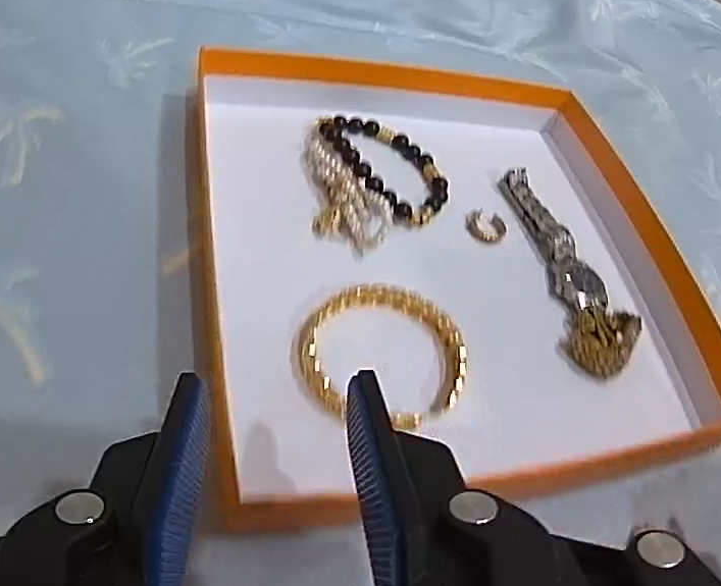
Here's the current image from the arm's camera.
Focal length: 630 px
Looking at this photo, what's the depth of point (x=200, y=202) in cm? A rough figure will do.
Answer:
About 23 cm.
Looking at this photo, what's the depth of point (x=281, y=500) in cm? A rough figure will do.
Answer:
About 15 cm.
Looking at this photo, what's the depth of point (x=1, y=208) in cm? A rough figure will do.
Answer:
About 21 cm.
